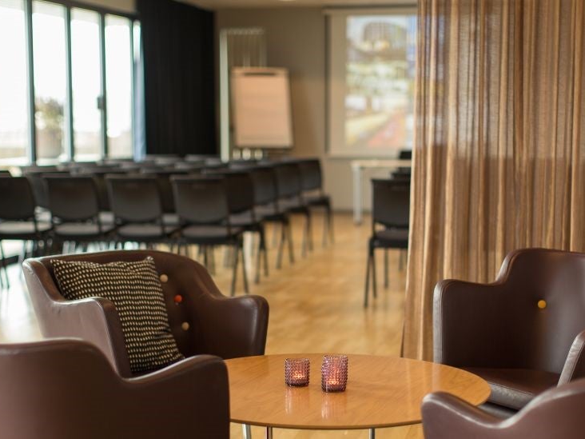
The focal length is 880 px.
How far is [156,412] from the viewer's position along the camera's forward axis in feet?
7.28

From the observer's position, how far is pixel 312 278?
25.1ft

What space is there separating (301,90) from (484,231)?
380 inches

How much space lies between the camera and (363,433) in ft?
12.4

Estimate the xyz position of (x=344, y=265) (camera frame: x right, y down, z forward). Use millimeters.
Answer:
(489, 434, 8291)

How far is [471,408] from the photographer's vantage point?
2089mm

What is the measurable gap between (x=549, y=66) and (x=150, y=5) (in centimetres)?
866

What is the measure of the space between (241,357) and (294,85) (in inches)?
430

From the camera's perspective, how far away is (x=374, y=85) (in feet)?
43.9

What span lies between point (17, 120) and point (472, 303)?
23.3 feet

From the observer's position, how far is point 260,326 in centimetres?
323

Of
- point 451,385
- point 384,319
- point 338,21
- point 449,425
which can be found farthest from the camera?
point 338,21

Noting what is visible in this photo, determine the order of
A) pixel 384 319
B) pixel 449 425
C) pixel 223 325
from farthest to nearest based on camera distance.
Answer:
pixel 384 319
pixel 223 325
pixel 449 425

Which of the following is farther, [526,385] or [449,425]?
[526,385]

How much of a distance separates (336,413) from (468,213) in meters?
2.10

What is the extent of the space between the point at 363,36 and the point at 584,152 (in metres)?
9.50

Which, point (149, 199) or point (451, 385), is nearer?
point (451, 385)

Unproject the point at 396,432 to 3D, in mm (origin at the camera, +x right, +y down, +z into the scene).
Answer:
(444, 905, 3776)

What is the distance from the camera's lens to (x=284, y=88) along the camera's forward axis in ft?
43.8

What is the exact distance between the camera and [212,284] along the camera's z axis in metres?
3.48

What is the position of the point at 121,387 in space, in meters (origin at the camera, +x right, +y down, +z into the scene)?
(-0.41, 0.40, 2.12)

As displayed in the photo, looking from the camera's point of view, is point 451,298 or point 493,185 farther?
point 493,185

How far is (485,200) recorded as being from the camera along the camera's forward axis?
4.27 metres
